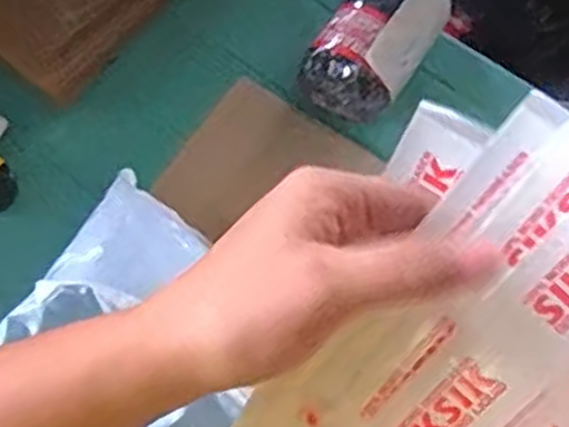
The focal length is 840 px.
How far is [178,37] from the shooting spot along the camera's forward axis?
0.71m

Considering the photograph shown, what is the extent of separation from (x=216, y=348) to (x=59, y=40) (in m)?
0.44

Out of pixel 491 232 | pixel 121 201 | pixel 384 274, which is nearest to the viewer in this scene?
pixel 384 274

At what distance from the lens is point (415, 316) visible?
12.48 inches

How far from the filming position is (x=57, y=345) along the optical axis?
0.30 meters

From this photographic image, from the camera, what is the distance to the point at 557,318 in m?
0.31

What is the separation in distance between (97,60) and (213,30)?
0.10 meters

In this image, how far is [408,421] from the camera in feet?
1.08

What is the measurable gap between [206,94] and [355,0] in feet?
0.48

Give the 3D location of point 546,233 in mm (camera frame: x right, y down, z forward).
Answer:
(92, 7, 305)

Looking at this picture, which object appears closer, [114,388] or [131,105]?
[114,388]

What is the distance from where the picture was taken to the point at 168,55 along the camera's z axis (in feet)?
2.33

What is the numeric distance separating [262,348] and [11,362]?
9.7cm

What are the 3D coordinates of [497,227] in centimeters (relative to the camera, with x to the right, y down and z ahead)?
(7.6, 0.5, 30.7)

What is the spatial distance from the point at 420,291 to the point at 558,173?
0.227ft

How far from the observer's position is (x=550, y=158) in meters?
0.30

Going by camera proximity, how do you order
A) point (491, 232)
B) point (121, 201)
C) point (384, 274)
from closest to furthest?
1. point (384, 274)
2. point (491, 232)
3. point (121, 201)

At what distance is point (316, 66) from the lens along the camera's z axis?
0.66 meters

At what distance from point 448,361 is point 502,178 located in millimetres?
72

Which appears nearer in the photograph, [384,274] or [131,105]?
[384,274]

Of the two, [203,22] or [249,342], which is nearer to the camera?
[249,342]

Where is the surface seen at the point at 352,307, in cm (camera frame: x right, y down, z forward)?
(2.2, 3.0, 27.1)

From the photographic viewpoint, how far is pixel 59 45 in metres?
0.65
